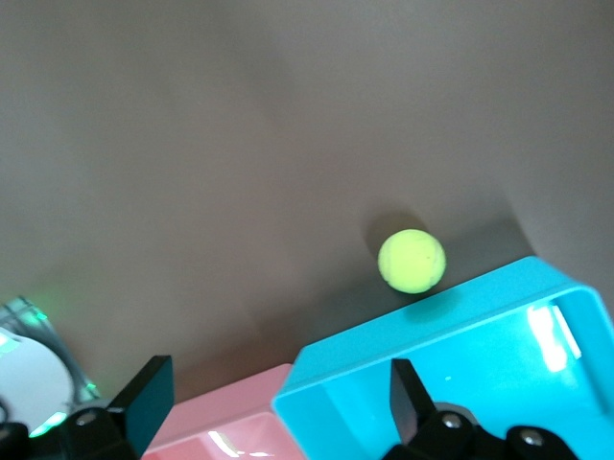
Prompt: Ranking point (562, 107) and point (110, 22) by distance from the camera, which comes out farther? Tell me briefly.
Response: Point (110, 22) is the farther one.

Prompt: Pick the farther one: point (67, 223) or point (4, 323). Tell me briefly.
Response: point (4, 323)

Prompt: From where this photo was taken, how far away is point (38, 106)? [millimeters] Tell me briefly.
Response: 455 millimetres from the camera.

